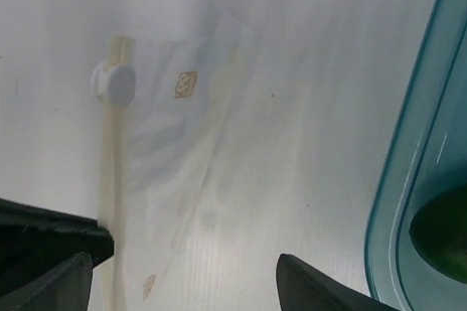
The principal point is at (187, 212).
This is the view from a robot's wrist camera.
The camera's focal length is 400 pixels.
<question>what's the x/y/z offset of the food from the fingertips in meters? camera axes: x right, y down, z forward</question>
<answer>0.144, -0.008, 0.051</answer>
